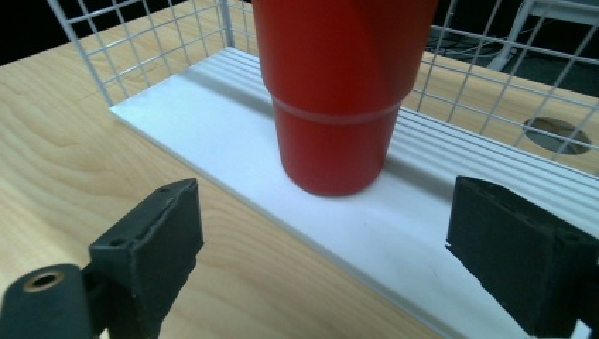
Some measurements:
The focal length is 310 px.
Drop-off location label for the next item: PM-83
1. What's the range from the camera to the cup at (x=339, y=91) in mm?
~141mm
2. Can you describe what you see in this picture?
A red cup stands on a white surface bordered by a white wire grid, on a wooden table, with two black gripper fingers in the foreground.
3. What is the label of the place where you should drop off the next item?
PM-83
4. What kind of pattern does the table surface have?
The table surface has a light wood-grain pattern.
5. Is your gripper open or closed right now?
It's open.
